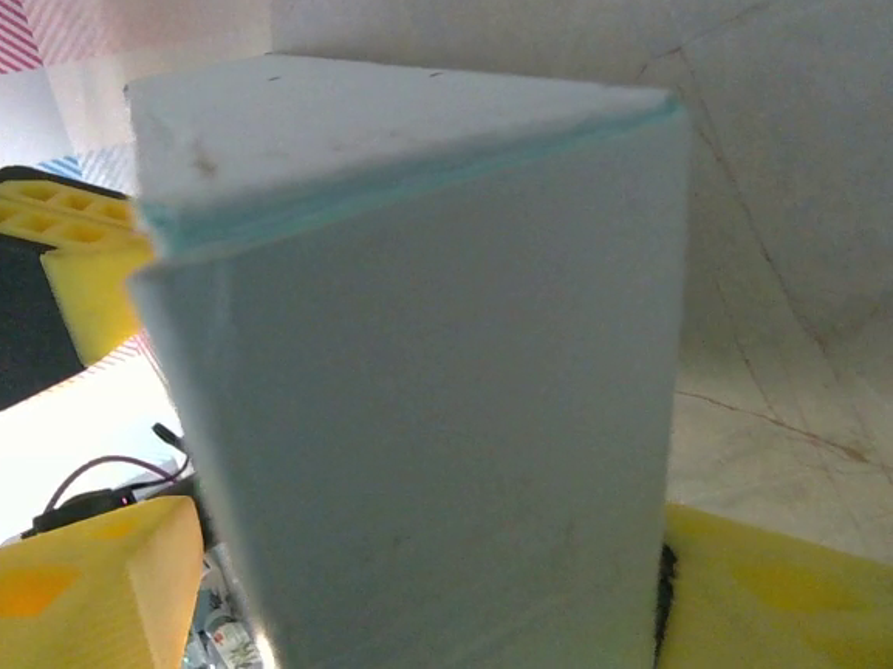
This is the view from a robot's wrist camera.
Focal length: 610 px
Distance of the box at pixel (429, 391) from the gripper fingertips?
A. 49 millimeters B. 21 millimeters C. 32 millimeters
A. 49 millimeters
